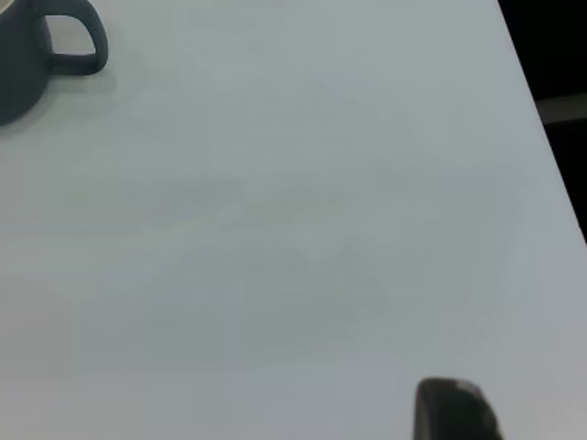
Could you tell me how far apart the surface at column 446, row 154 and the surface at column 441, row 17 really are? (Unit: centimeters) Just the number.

11.3

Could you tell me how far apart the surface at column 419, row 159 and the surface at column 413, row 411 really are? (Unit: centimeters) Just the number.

16.1

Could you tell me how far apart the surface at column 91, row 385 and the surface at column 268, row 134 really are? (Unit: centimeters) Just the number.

19.0

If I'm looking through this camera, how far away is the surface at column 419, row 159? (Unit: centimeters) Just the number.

58.1

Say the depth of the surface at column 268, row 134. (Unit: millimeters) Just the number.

579

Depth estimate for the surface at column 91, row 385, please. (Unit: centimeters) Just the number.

48.6

